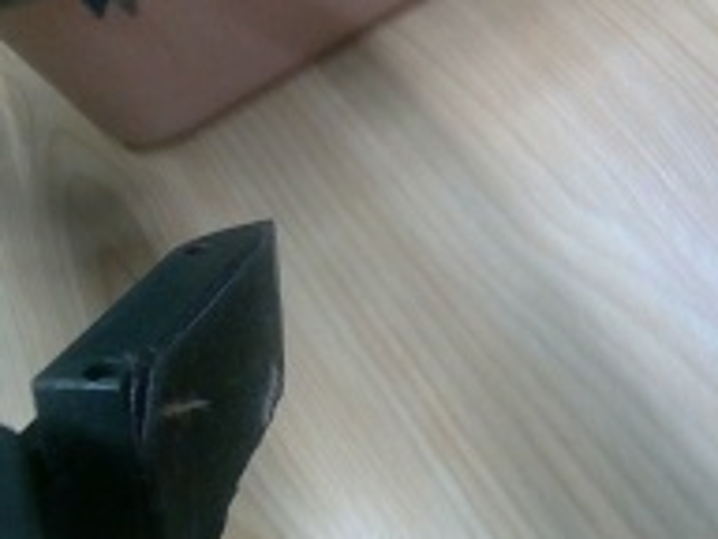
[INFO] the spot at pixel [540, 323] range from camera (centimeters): 21.2
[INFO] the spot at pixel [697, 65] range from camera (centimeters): 23.6
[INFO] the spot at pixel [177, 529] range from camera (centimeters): 7.4
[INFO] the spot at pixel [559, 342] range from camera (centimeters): 20.8
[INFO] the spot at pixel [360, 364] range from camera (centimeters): 22.5
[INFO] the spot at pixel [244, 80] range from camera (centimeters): 28.4
